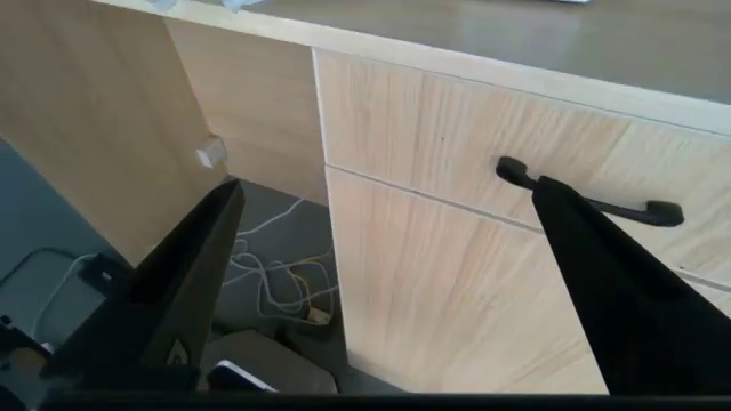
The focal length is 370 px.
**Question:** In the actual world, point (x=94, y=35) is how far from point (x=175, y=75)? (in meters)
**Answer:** About 0.253 m.

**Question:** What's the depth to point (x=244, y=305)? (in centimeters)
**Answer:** About 115.9 cm.

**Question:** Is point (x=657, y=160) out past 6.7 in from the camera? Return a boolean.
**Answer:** True

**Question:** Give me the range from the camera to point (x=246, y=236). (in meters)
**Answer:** About 1.273 m.

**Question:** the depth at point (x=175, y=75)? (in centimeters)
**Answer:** About 110.5 cm.

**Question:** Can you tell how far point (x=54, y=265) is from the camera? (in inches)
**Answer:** About 46.0 in.

